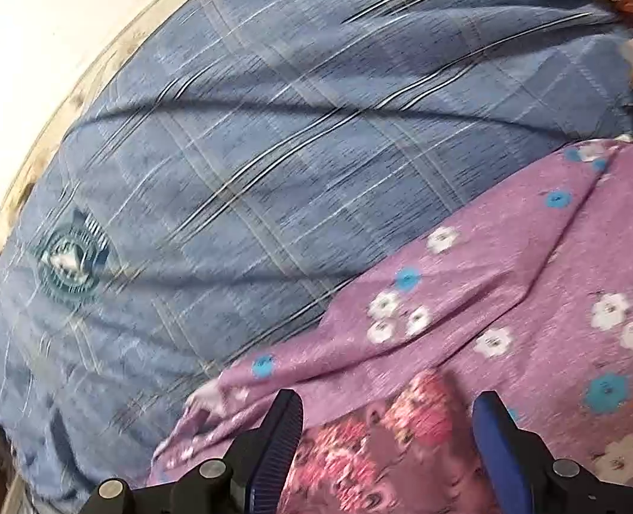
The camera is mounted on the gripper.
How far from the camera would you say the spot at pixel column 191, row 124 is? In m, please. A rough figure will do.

0.35

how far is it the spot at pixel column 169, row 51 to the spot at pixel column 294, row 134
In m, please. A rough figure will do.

0.20

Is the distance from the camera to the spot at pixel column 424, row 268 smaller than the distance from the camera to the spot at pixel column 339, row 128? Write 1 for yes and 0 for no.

1

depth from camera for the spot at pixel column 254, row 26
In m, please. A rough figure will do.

0.33

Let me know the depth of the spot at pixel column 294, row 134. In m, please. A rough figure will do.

0.33

